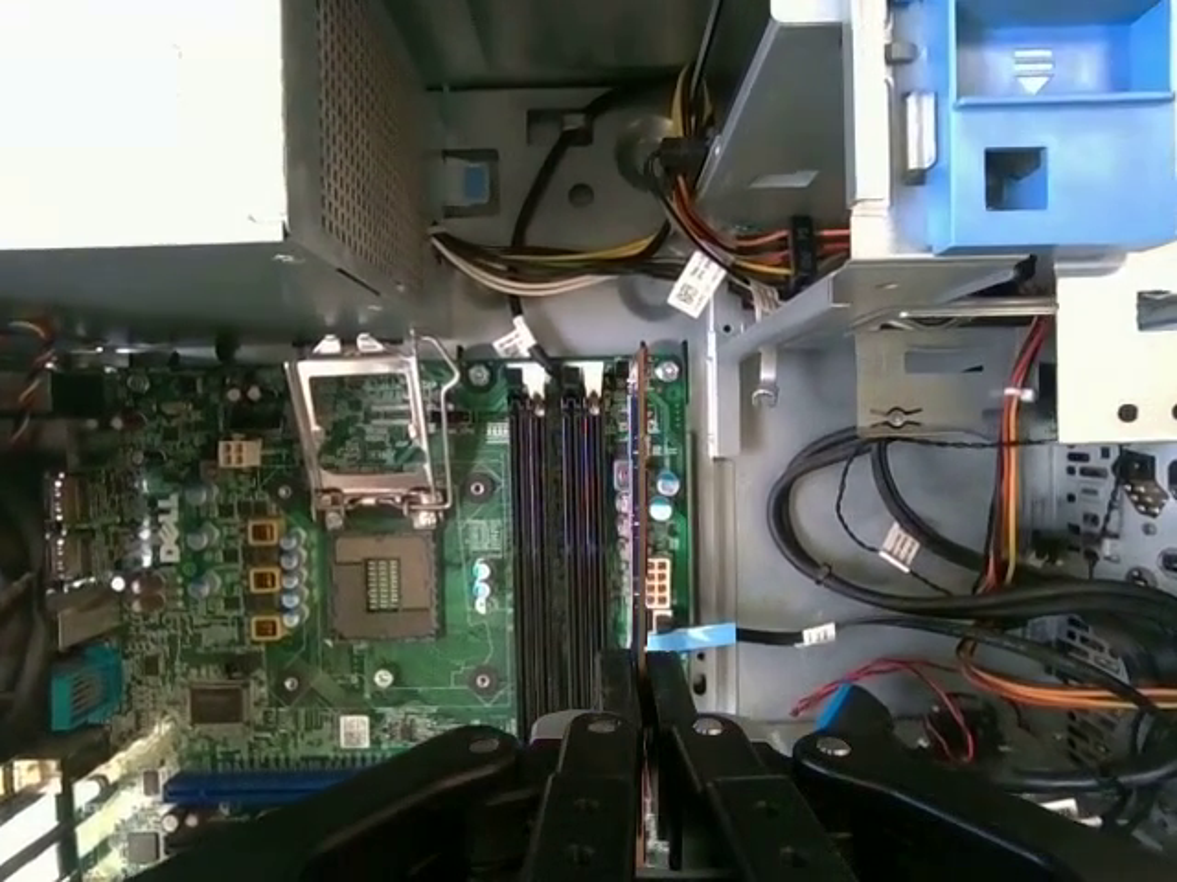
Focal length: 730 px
**With the gripper opened to 0.7 inches, will the CPU socket fit between the fingers? Return a boolean.**
False

**Let me check the distance from the blue drive cage at (x=1030, y=113) to the CPU socket at (x=376, y=570). Reply in plain English.**
My estimate is 9.7 inches.

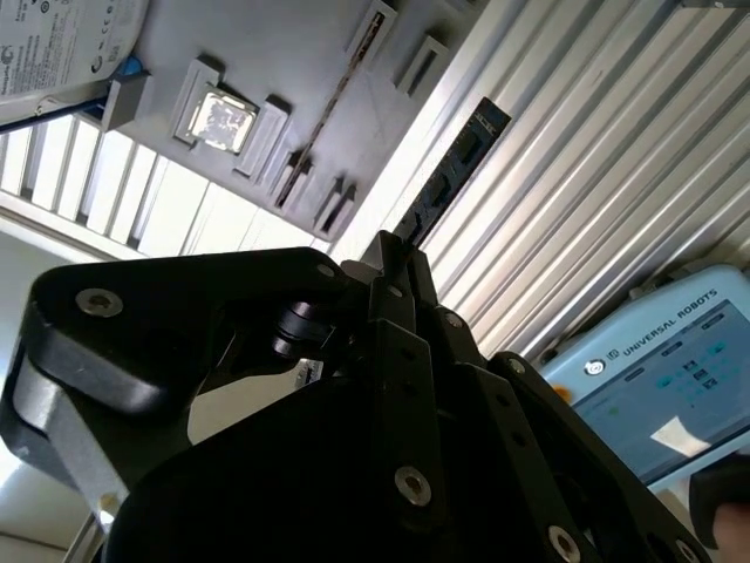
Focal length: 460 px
**Let me check the distance from the hard drive at (x=59, y=47) to the processor chip at (x=223, y=116). Reply in plain English.**
My estimate is 3.9 inches.

